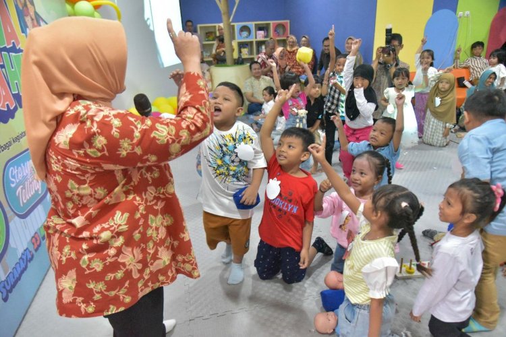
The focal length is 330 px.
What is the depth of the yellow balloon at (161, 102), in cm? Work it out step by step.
Edges: (152, 104), (167, 99)
Actual span ~ 25.2 cm
Span in the image = sqrt((167 - 152)**2 + (104 - 99)**2) = 16 px
Depth = focal length * actual span / span in the image = 330 * 25.2 / 16 = 519.8 cm
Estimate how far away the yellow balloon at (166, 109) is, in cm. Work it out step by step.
Edges: (158, 109), (176, 111)
Actual span ~ 28.1 cm
Span in the image = sqrt((176 - 158)**2 + (111 - 109)**2) = 18 px
Depth = focal length * actual span / span in the image = 330 * 28.1 / 18 = 515.2 cm
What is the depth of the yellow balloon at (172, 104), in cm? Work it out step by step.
Edges: (170, 96), (175, 112)
Actual span ~ 28.0 cm
Span in the image = sqrt((175 - 170)**2 + (112 - 96)**2) = 17 px
Depth = focal length * actual span / span in the image = 330 * 28.0 / 17 = 543.5 cm
